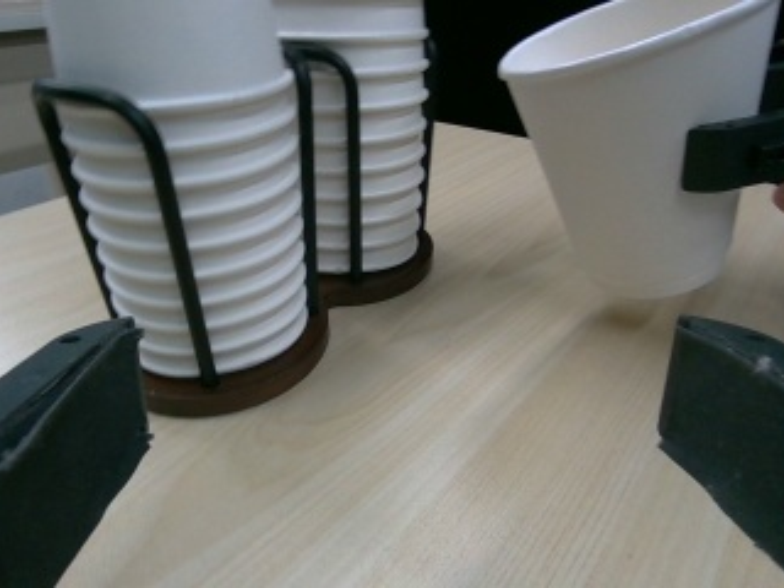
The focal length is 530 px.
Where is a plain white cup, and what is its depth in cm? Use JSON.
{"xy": [145, 47], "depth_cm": 16.1}
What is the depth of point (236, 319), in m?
0.211
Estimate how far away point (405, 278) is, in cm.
29.6
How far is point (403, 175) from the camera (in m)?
0.276
